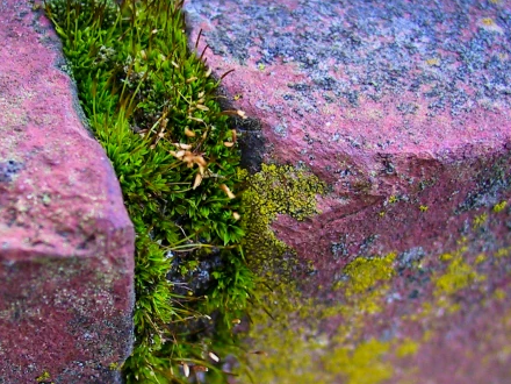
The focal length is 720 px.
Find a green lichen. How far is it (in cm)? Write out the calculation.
Position in the image: (272, 205)
Edge pixels: (253, 268), (294, 168)
Apparent size = sqrt((294 - 253)^2 + (268 - 168)^2) = 108 px
Real size ≈ 1.9 cm
Distance = focal length * real size / apparent size = 720 * 1.9 / 108 = 12.7 cm
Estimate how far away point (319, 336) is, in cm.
14.8
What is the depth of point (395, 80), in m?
0.13
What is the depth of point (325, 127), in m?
0.12
